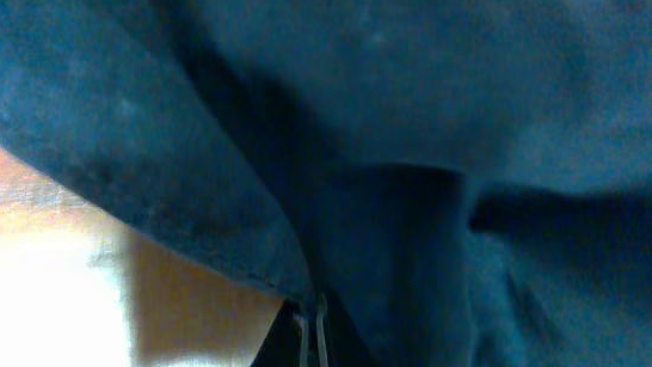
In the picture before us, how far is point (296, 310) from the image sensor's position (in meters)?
0.08

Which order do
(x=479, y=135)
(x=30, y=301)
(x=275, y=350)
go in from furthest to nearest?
(x=479, y=135) > (x=30, y=301) > (x=275, y=350)

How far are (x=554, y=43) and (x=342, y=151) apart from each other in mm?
70

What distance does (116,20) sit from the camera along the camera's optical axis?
0.09m

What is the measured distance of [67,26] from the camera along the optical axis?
0.08 m

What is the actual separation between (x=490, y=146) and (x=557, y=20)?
0.137 feet

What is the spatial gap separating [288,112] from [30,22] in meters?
0.06

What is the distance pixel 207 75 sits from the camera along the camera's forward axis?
0.308 ft

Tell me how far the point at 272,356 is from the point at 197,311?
0.04 meters

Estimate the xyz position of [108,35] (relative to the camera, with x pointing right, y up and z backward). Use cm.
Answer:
(-5.0, 3.4, -8.6)

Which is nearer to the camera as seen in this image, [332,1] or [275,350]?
[275,350]

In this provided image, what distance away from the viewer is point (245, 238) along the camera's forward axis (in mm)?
99

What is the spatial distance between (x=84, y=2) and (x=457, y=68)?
0.09m

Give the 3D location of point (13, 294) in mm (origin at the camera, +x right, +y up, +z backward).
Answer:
(-73, -26, -87)

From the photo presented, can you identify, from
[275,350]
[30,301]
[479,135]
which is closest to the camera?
[275,350]

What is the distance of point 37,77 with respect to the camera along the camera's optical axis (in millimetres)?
85

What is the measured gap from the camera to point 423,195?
4.33 inches

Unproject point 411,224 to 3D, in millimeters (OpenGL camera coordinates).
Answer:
(24, -11, -110)

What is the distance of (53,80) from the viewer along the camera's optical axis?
0.09m

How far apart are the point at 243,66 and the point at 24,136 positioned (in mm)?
52

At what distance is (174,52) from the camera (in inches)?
3.60

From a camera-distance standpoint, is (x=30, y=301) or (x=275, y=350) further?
(x=30, y=301)
